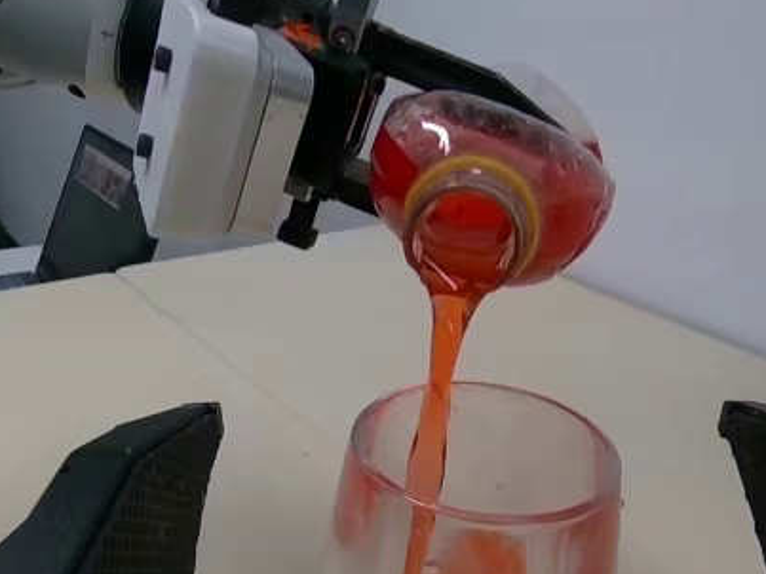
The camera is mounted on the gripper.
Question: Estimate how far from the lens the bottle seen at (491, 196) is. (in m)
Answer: 0.175 m

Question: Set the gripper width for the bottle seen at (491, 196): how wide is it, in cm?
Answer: 6.0 cm

